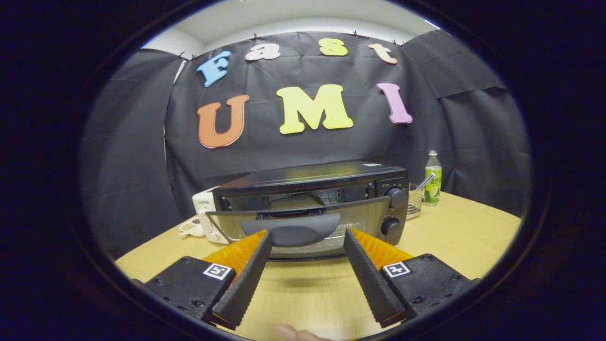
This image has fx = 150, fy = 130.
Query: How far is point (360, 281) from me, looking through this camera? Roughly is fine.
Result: approximately 0.08 m
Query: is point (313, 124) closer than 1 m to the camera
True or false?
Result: true
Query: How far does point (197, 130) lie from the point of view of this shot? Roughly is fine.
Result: approximately 0.65 m
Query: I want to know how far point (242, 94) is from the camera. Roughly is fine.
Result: approximately 0.67 m
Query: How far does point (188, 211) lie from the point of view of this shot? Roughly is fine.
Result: approximately 0.66 m
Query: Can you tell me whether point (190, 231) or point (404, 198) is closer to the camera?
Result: point (404, 198)
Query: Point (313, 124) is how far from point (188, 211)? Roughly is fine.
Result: approximately 0.85 m
